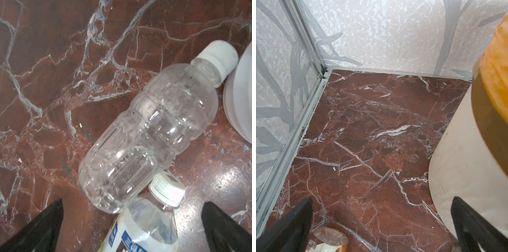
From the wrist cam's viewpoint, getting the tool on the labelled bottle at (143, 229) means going down.
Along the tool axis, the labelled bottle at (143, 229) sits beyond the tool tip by 0.012 m.
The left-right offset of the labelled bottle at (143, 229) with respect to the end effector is 0.013 m right.
